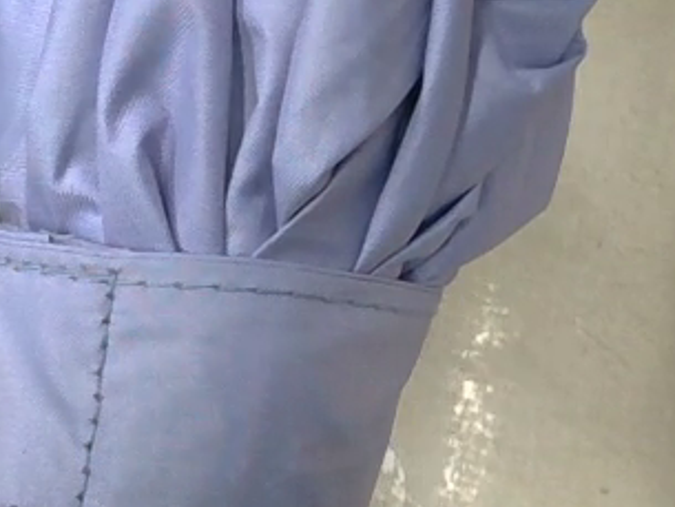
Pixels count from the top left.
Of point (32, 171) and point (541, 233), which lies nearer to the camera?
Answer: point (32, 171)
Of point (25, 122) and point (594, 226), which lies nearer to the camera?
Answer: point (25, 122)
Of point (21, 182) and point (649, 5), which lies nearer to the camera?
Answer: point (21, 182)
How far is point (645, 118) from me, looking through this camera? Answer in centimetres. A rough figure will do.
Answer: about 29 cm
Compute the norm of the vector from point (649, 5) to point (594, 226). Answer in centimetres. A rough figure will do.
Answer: about 6 cm
